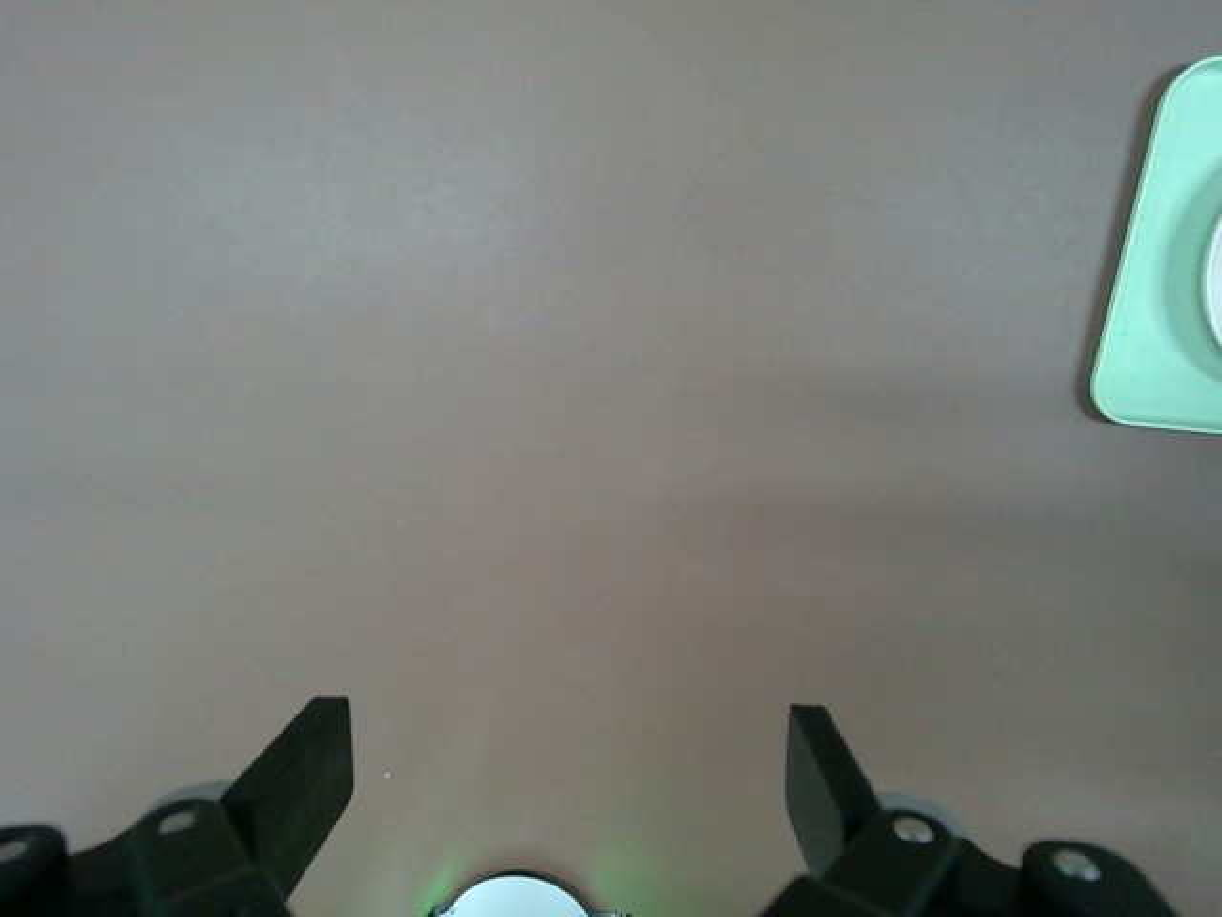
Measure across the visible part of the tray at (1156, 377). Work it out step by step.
Actual size ≈ 23.6 cm
Edges: (1157, 111), (1157, 426)
Size in the image = 426 − 111 = 315 px
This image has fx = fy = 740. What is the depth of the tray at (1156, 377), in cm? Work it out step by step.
Distance = focal length × actual size ÷ size in the image = 740 × 23.6 ÷ 315 = 55.4 cm
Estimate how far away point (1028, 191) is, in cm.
55.4
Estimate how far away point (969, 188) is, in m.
0.554
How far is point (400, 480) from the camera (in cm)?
61.0
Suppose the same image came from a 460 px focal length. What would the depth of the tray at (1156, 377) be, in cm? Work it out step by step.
Distance = focal length × actual size ÷ size in the image = 460 × 23.6 ÷ 315 = 34.5 cm
